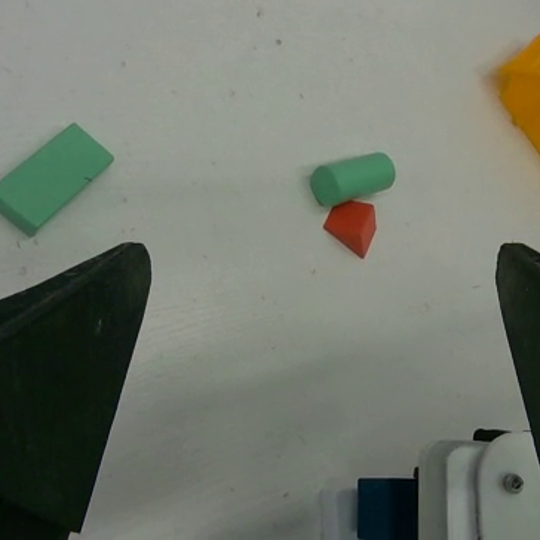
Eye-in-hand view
Can you tell me if the mint green block at (70, 160) is narrow enough for a gripper that opens to 4.8 centimetres? Return a boolean. -> true
Is the mint green cylinder too wide for fingers limited to a 5 centimetres opening? Return a boolean. -> false
Which way along the image's horizontal axis does the mint green cylinder need to go to meet the mint green block at (70, 160)? Reply with left or right. -> left
